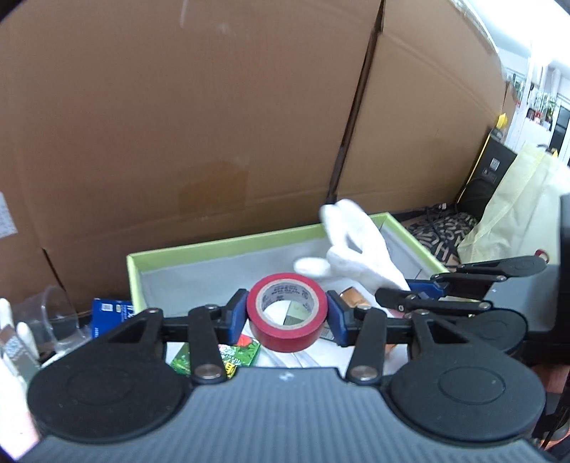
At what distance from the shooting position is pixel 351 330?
0.316ft

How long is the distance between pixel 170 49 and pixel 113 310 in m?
0.233

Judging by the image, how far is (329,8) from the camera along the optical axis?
0.179m

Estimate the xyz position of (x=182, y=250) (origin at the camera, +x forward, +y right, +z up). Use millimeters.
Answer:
(199, -81, -13)

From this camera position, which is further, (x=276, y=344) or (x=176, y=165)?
(x=176, y=165)

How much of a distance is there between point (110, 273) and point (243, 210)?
15.4cm

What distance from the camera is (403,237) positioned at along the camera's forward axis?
28.4 cm

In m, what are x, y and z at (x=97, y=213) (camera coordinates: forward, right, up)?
(0.182, -0.159, 0.018)

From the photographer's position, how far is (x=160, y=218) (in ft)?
0.736

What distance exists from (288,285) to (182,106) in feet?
0.507

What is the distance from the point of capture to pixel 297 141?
0.860 ft

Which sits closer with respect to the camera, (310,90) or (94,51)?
(94,51)

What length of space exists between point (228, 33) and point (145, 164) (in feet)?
0.405

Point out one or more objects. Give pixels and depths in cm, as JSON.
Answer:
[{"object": "green-rimmed box", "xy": [228, 245], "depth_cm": 21.7}]

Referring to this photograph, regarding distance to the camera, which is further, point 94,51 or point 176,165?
point 176,165

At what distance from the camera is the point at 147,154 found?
184mm

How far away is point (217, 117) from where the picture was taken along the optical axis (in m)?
0.200

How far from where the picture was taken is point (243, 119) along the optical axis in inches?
8.44
